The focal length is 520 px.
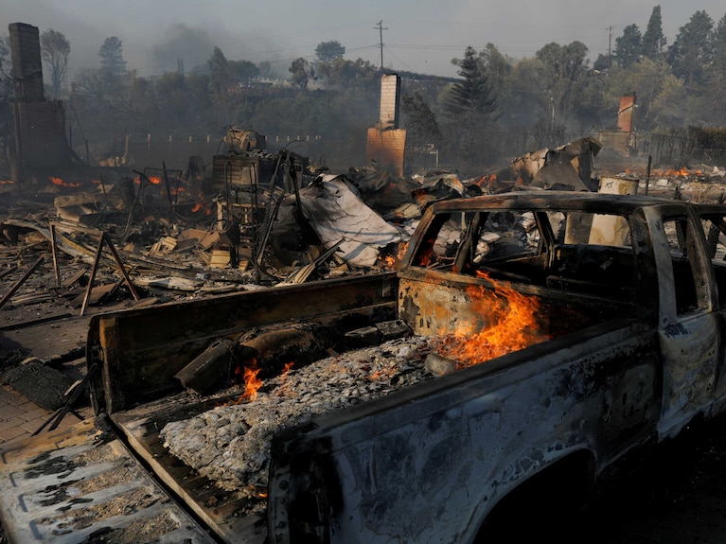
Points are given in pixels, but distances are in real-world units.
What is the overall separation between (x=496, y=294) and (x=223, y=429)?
1.94m

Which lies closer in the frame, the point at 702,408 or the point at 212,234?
the point at 702,408

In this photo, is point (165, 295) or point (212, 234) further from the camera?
point (212, 234)

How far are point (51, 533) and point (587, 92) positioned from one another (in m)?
71.2

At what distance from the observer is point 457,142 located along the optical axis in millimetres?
44821

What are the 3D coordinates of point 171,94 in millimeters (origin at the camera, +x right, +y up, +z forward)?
(-21579, 20075, 58072)

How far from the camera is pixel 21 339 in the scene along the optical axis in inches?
277

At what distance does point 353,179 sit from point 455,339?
12.1 metres

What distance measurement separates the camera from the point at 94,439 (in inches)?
105

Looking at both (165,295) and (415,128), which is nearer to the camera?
(165,295)

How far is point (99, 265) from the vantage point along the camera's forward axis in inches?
415

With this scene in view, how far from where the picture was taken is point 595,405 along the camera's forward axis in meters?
2.28

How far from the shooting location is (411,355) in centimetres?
356

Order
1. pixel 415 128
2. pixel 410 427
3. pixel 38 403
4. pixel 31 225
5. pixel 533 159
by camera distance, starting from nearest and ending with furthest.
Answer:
pixel 410 427, pixel 38 403, pixel 31 225, pixel 533 159, pixel 415 128

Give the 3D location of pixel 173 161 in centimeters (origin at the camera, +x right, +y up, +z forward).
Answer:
(-1273, 745, 3462)

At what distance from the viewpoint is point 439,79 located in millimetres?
71737

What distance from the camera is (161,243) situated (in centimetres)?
1329

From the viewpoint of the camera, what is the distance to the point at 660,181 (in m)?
26.4

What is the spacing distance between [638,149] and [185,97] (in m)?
45.5

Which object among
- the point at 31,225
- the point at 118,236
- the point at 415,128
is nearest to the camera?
the point at 31,225

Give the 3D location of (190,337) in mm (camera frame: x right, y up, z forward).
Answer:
(-1072, -406, 3204)

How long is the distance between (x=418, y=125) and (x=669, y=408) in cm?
3763

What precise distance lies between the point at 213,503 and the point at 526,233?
1308 cm
